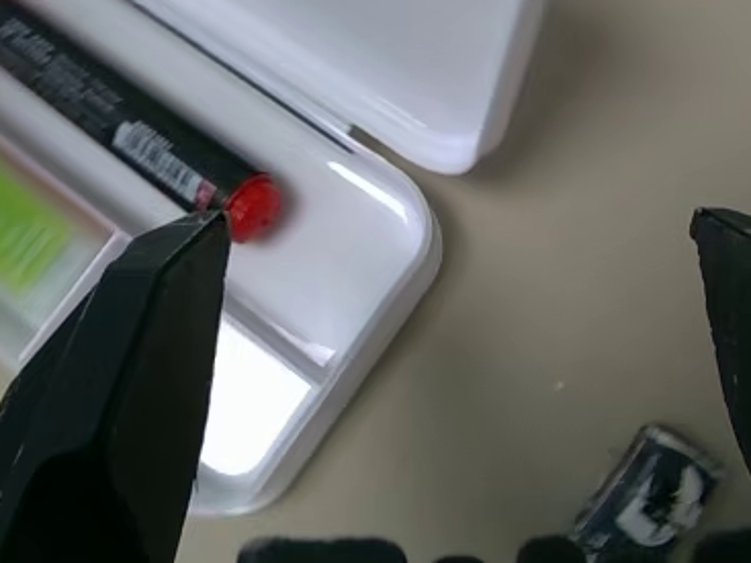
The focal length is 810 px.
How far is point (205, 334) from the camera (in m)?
0.109
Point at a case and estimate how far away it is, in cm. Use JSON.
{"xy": [373, 273], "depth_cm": 18.4}
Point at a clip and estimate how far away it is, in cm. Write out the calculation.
Position in the image: (647, 492)
Edge pixels: (607, 477), (684, 534)
Span in the image = √((684 - 607)² + (534 - 477)²) = 96 px
Real span ≈ 1.9 cm
Depth = focal length · real span / span in the image = 810 · 1.9 / 96 = 16.0 cm
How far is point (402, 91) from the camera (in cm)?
17.7
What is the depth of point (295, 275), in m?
0.186
